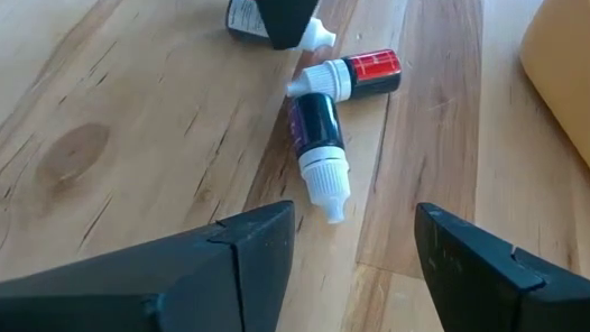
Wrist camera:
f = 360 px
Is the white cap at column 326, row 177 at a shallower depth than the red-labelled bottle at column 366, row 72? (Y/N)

Y

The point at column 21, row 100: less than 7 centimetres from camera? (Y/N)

N

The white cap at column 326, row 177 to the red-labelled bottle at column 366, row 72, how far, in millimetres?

The white cap at column 326, row 177 and the red-labelled bottle at column 366, row 72 are 51 millimetres apart.

